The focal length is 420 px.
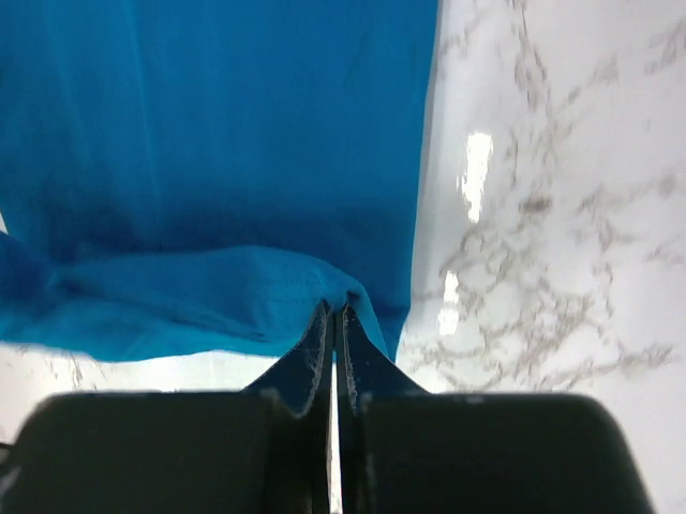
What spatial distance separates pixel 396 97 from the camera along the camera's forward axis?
0.569 feet

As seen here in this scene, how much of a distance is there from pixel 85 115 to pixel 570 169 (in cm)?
22.3

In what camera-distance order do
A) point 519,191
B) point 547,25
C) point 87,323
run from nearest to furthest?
point 547,25 → point 519,191 → point 87,323

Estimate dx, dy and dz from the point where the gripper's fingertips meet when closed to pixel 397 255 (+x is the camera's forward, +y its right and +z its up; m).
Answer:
(0.049, 0.028, 0.022)

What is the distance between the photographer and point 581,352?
20.4cm

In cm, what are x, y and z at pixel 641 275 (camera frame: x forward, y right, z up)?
(18.5, 13.4, -0.8)

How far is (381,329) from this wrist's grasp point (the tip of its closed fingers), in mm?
68

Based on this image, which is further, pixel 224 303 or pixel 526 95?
pixel 224 303

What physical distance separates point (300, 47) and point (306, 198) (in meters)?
0.06

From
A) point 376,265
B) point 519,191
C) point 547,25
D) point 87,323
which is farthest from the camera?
point 87,323

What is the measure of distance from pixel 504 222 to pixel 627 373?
0.10m

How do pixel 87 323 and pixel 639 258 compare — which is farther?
pixel 87 323

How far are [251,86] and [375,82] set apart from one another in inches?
2.13

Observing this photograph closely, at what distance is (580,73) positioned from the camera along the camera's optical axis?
159 mm

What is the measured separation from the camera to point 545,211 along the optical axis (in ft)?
0.59

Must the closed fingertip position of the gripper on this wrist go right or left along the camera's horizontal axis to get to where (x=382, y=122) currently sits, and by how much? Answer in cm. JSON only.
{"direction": "right", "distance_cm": 1.9}

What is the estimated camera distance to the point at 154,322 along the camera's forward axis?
225 mm

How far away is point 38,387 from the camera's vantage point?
0.29 metres

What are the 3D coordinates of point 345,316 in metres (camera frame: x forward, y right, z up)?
(0.133, 0.001, -0.018)

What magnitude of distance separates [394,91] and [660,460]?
23.5cm

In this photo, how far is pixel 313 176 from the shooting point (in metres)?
0.19

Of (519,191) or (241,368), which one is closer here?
(519,191)

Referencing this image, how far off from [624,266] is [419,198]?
0.10 m

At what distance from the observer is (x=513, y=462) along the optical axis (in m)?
0.03

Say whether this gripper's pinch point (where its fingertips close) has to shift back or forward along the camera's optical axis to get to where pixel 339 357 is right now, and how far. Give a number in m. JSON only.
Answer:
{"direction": "back", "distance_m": 0.050}

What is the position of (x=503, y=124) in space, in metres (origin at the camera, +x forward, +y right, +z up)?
(0.171, 0.067, 0.055)

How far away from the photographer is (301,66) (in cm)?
17.5
